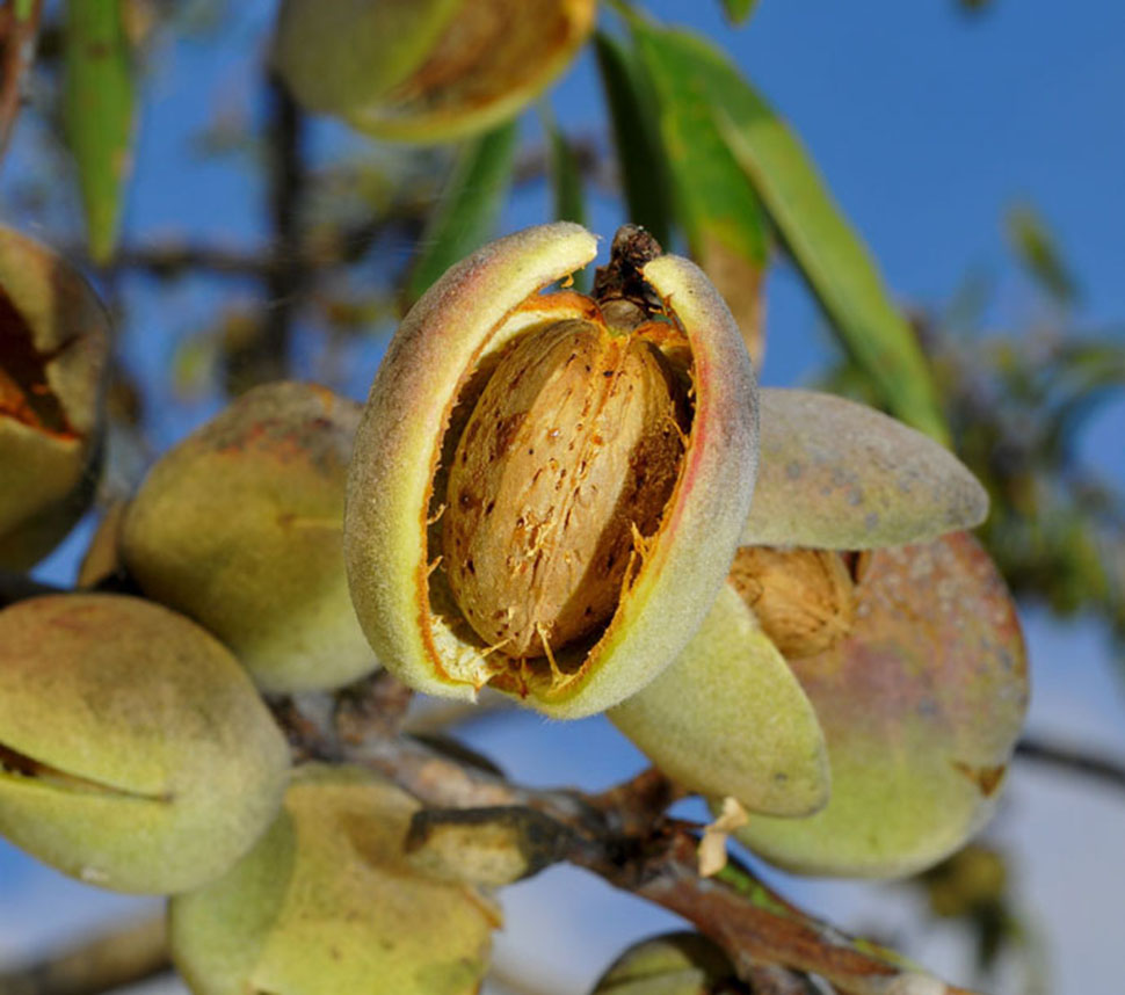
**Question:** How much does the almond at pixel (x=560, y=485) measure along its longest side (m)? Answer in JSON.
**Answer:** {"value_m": 0.031}

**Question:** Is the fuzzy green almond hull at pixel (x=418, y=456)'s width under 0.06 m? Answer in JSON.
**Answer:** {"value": true}

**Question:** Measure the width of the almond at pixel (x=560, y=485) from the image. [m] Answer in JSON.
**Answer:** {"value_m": 0.020}

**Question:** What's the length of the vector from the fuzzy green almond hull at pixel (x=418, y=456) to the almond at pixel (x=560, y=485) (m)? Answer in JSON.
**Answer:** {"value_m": 0.019}

